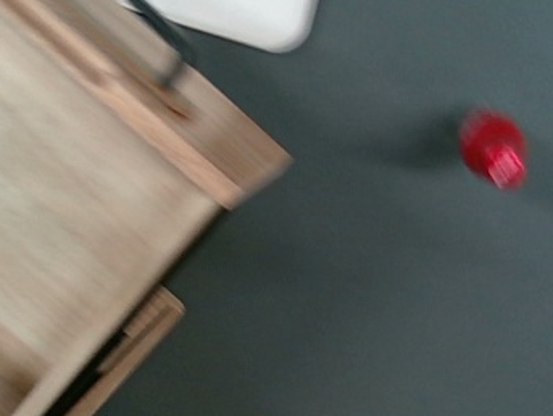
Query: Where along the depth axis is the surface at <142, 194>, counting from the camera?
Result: about 0.400 m
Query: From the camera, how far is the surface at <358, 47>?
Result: about 0.602 m
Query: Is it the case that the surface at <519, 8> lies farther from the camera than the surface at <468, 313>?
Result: no
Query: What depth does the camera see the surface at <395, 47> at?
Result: about 0.595 m
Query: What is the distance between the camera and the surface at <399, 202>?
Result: about 0.633 m
